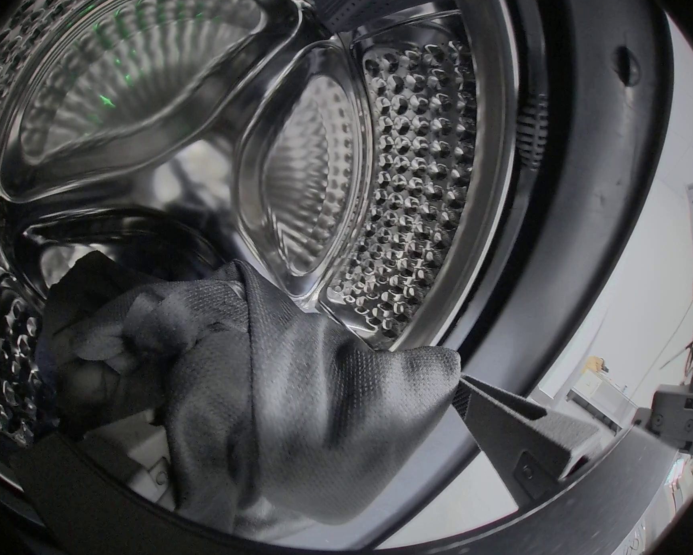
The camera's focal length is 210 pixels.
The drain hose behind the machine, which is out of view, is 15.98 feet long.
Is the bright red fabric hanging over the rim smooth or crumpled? The fabric isn't red; it's dark grey, and it's crumpled.
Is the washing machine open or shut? Open
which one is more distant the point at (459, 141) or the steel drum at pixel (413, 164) The steel drum at pixel (413, 164).
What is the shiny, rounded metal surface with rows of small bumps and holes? The inside of a washing machine drum
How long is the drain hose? 15.98 feet
